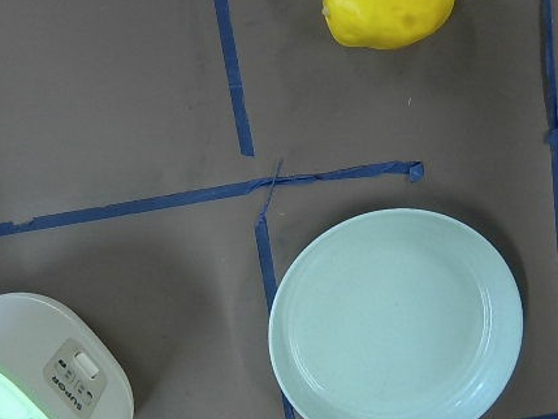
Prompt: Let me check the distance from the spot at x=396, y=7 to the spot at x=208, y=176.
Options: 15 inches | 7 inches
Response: 7 inches

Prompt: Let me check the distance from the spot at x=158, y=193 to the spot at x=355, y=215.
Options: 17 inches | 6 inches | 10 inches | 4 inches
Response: 6 inches

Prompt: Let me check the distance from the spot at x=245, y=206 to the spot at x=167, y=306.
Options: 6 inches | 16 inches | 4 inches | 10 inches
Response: 4 inches

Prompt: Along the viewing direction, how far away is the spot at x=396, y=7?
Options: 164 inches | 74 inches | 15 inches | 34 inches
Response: 15 inches

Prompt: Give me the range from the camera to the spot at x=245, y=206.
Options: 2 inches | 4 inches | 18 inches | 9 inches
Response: 18 inches

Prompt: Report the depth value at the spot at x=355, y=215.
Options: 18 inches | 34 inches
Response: 18 inches

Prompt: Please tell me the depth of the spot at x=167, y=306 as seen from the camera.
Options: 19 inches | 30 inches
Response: 19 inches

